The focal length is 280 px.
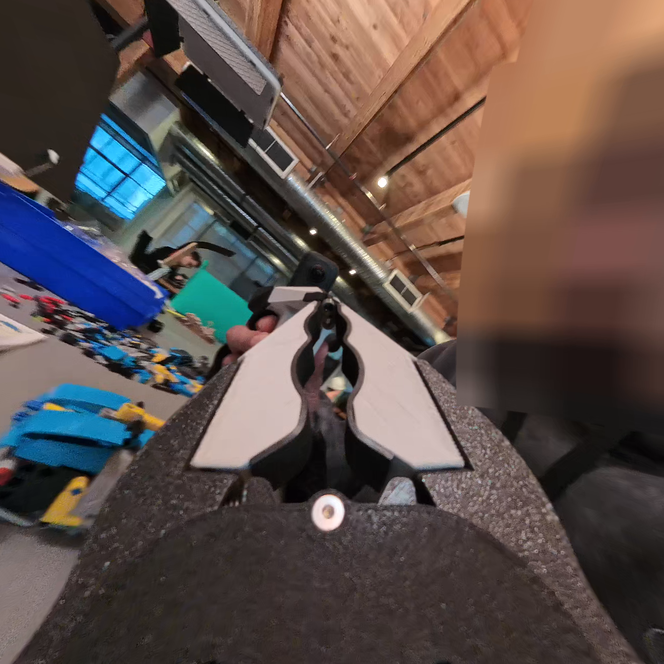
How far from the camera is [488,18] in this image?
1869 mm

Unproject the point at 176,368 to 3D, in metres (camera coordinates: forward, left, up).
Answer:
(0.551, 0.307, -0.072)

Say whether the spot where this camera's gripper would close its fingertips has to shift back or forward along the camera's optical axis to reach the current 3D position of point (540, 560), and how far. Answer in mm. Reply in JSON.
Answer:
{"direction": "back", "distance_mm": 104}

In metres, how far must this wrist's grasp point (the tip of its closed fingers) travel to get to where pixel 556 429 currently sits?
0.242

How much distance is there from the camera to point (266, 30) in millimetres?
2665

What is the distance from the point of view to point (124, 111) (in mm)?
4327

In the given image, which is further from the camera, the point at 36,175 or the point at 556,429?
the point at 36,175

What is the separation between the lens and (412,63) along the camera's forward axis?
2.005 m

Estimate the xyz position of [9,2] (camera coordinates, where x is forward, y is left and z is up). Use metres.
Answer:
(0.322, 0.373, 0.381)

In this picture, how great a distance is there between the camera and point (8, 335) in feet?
0.926

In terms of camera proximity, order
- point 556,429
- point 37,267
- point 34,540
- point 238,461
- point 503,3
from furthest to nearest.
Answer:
point 503,3
point 37,267
point 556,429
point 34,540
point 238,461

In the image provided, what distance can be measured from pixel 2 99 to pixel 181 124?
6.017 m

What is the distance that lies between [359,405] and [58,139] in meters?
0.645

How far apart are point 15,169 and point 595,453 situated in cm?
69.8

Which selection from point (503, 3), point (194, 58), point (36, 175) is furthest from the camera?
point (503, 3)

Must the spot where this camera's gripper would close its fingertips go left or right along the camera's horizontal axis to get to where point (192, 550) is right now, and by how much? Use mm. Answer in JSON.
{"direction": "left", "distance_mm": 23}

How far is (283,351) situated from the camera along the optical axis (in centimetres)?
9.9

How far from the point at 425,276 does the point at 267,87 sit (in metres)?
4.522

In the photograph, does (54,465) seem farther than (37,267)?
No

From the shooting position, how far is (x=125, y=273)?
512mm

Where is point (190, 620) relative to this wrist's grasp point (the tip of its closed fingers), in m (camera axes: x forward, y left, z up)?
(-0.113, 0.020, -0.055)

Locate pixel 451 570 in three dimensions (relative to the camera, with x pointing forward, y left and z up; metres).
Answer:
(0.045, -0.019, -0.038)

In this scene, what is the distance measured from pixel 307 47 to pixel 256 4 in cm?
59.3

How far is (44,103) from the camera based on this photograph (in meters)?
0.395

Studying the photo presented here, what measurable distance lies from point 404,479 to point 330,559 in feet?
0.073

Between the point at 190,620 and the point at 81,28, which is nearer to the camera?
the point at 190,620

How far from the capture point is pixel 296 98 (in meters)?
3.436
